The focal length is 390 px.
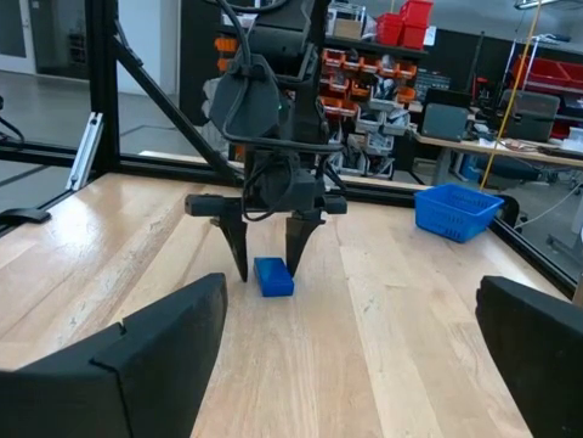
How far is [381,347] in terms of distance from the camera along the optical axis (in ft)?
1.212

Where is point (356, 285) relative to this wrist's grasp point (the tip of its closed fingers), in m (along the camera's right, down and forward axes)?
(0.063, 0.061, 0.364)

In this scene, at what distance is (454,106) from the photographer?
1.972 metres

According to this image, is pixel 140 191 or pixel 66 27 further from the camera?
pixel 66 27

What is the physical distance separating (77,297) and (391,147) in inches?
85.72

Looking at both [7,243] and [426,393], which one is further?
[7,243]

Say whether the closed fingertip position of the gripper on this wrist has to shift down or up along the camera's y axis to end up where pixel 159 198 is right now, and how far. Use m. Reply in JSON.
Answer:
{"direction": "up", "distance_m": 0.052}

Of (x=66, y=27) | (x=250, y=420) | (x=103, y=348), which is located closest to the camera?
(x=103, y=348)

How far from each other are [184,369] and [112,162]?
0.748 metres

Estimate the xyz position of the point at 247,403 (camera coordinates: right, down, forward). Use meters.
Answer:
(-0.033, 0.138, 0.295)

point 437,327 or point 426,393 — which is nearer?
point 426,393

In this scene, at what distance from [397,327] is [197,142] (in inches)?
19.92

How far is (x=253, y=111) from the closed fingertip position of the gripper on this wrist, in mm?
281

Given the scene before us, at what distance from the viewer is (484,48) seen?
10.698ft

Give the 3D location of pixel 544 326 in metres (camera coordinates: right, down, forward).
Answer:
(0.051, 0.021, 0.075)

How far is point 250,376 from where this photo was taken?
1.050 ft

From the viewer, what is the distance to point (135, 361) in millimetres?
63

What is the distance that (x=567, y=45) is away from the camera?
131.27 inches

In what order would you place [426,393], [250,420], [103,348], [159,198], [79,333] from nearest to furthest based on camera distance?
[103,348] → [250,420] → [426,393] → [79,333] → [159,198]

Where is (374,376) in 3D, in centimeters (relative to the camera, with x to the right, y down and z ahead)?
(7.2, 13.5, 33.3)

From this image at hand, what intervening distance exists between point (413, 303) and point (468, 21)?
12.567ft

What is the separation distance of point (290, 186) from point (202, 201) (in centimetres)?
9.8

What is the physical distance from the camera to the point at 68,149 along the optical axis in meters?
0.793

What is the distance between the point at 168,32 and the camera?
4201mm

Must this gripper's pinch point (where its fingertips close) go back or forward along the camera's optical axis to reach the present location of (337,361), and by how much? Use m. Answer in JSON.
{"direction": "forward", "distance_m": 0.238}

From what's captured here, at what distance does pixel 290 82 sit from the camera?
401 mm

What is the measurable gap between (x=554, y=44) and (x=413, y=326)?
4.030m
